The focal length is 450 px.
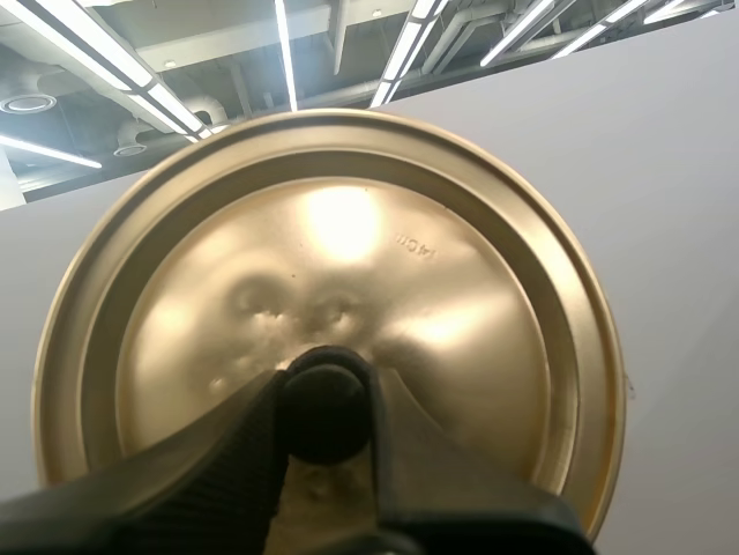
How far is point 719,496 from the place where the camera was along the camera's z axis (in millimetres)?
563

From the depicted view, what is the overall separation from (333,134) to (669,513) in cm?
65.2

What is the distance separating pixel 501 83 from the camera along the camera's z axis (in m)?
0.468

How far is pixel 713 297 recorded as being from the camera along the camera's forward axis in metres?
0.530

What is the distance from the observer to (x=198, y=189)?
0.152 metres

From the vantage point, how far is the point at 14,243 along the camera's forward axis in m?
0.420

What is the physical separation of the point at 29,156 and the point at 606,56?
400.0cm

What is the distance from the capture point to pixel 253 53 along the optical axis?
10.343ft

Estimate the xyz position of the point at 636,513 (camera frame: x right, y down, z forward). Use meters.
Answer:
(0.321, 0.294, 0.550)

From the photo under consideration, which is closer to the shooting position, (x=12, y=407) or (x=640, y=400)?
(x=12, y=407)

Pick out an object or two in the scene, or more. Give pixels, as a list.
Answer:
- gold lid (346, 231)

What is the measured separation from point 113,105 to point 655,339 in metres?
3.707

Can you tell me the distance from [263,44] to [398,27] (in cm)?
112.7

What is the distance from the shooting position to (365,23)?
3592mm

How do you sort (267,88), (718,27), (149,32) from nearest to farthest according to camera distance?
1. (718,27)
2. (149,32)
3. (267,88)

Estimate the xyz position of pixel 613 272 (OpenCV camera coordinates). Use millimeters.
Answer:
(269, -5, 510)

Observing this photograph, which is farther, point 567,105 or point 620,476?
point 620,476

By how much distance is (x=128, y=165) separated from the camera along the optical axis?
3417 millimetres
